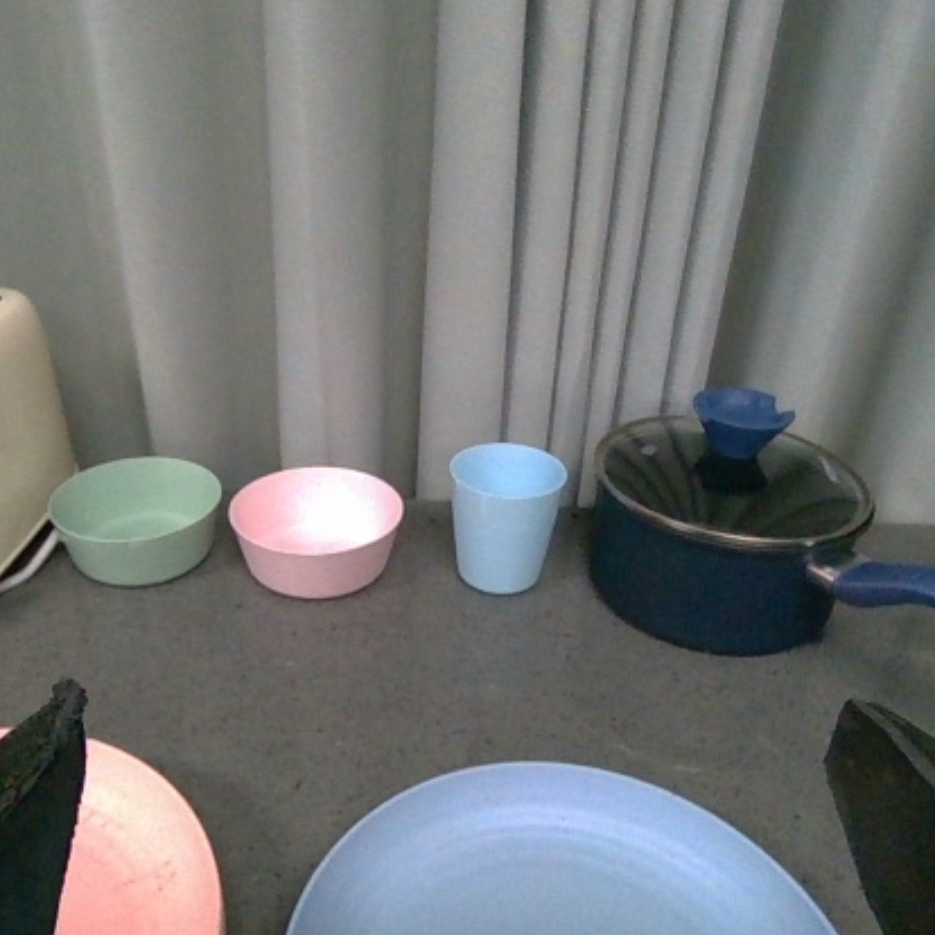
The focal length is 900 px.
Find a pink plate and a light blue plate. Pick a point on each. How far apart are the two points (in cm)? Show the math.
Pink plate: at (138, 886), depth ≈ 38.6 cm
Light blue plate: at (579, 931), depth ≈ 37.9 cm
Gap in the image plane ≈ 18.9 cm
Depth gap = 38.6 − 37.9 = 0.7 cm
Total distance = √(gap in the image plane² + depth gap²) = √(18.9² + 0.7²) = 18.9 cm
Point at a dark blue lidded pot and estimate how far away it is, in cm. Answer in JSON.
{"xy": [726, 525], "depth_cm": 51.4}
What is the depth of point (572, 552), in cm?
64.6
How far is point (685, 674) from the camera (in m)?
0.534
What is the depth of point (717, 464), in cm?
57.7
